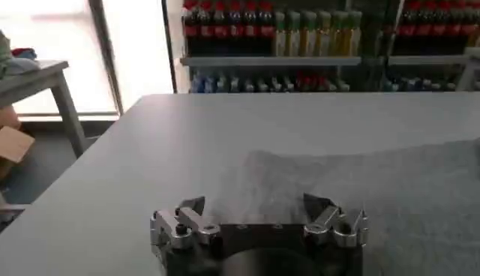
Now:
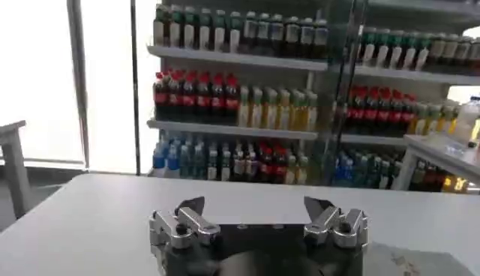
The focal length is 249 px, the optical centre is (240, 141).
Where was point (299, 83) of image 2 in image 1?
[336, 4]
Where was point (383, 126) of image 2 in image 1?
[438, 42]
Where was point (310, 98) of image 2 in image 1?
[354, 17]
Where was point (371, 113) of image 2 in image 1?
[424, 29]
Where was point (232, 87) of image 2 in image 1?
[266, 12]
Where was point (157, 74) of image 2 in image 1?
[186, 5]
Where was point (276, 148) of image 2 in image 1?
[314, 79]
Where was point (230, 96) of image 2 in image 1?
[265, 23]
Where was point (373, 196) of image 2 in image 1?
[456, 97]
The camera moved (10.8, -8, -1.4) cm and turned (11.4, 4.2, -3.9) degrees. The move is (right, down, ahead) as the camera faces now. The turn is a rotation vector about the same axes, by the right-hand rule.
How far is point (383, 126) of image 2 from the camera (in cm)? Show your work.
Same point in image 1: (438, 42)
Lens distortion: small
Without the rotation = (438, 42) rotated by (-11.4, -4.2, 3.9) degrees = (405, 111)
Shift in x = 405 - 383 = 22 px
Pixels from centre = 405 - 240 = 165 px
Depth = (focal length · move right - pixels from centre · move ahead) / shift = (249 · 10.8 - 165 · (-1.4)) / 22 = (2689.2 - (-231)) / 22 = 2920.2 / 22 = 132.7 cm
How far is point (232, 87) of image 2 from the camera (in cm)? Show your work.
Same point in image 1: (266, 12)
Lens distortion: small
Without the rotation = (266, 12) rotated by (-11.4, -4.2, 3.9) degrees = (253, 71)
Shift in x = 253 - 232 = 21 px
Pixels from centre = 253 - 240 = 13 px
Depth = (focal length · move right - pixels from centre · move ahead) / shift = (249 · 10.8 - 13 · (-1.4)) / 21 = (2689.2 - (-18.2)) / 21 = 2707.4 / 21 = 128.9 cm
